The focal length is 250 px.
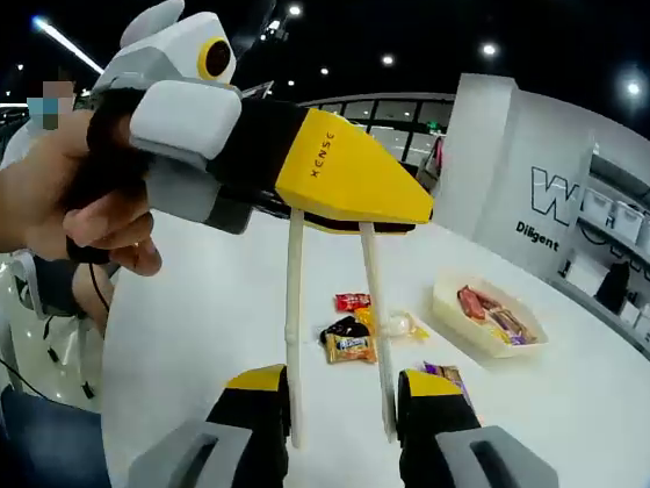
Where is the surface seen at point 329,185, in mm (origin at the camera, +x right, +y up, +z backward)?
(1, 15, -62)

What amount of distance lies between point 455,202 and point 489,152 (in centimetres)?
68.9

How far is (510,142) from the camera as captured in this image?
6.482 ft

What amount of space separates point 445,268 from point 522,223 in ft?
7.58

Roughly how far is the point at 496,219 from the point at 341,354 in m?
2.74

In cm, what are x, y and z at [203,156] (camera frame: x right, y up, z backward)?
(-3.2, 2.3, -5.6)

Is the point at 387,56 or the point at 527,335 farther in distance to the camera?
the point at 387,56

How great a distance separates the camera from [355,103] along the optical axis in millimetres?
4401

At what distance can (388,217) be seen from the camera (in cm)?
6.9

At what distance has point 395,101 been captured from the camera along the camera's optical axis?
12.192 feet

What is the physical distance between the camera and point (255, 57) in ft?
11.33

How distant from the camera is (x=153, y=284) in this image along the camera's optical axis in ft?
0.71

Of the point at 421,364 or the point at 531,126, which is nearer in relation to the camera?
the point at 421,364

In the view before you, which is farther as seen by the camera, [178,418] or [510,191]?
[510,191]

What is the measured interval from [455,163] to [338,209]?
9.248 feet

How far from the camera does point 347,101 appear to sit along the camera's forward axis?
14.936 feet

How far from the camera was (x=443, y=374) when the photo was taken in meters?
0.17
